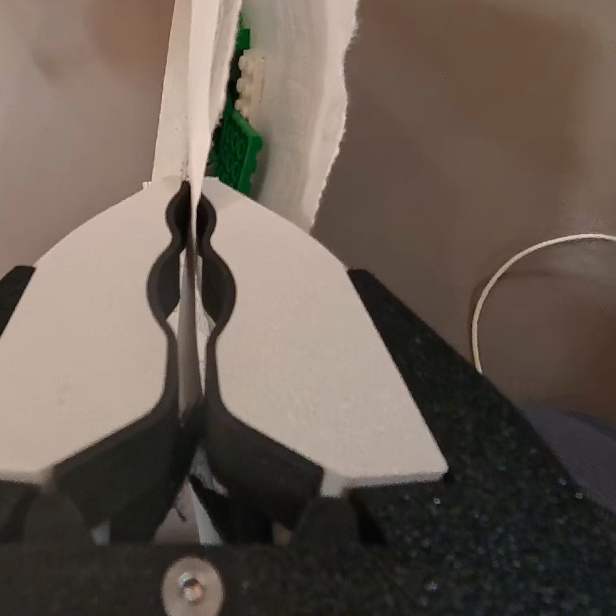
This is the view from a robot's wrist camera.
<question>Which one's nearer, the point at x=2, y=407 or the point at x=220, y=314?
(1) the point at x=220, y=314 (2) the point at x=2, y=407</question>
<answer>2</answer>
<question>Which one's nearer, the point at x=79, y=77 or the point at x=53, y=407?
(1) the point at x=53, y=407 (2) the point at x=79, y=77</question>
<answer>1</answer>
<question>How far is the point at x=22, y=528 from where the picture was taken?
(1) 1.4 inches (2) 2.3 inches</question>
<answer>2</answer>
<question>Camera-to-point at x=101, y=490 range?
(1) 2.7 inches (2) 4.5 inches</question>
<answer>1</answer>
